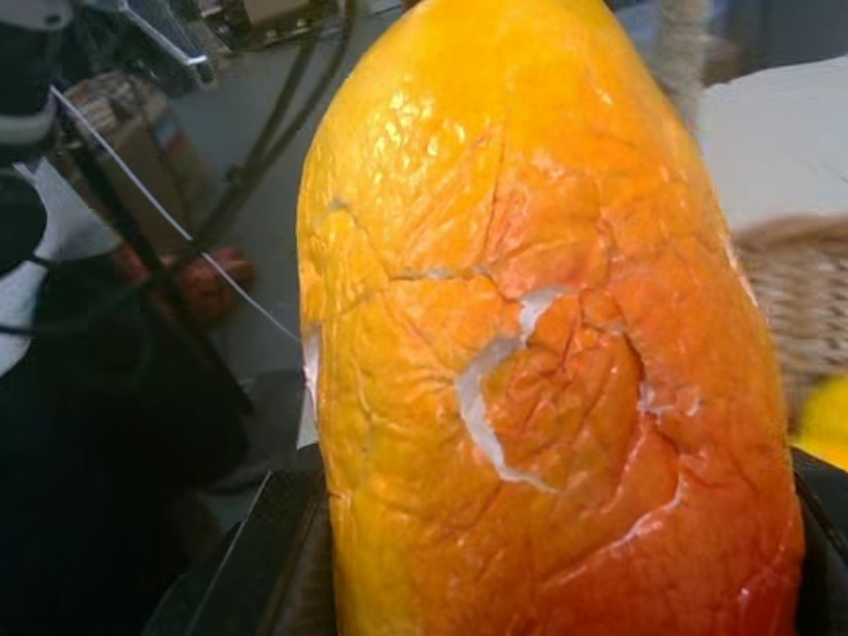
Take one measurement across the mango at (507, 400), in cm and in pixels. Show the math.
Actual size ~ 4.8 cm
Edge pixels: (319, 424), (776, 366)
Apparent size = sqrt((776 - 319)**2 + (424 - 366)**2) = 461 px
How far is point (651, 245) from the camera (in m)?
0.061
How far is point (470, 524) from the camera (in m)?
0.058
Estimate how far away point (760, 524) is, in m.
0.061
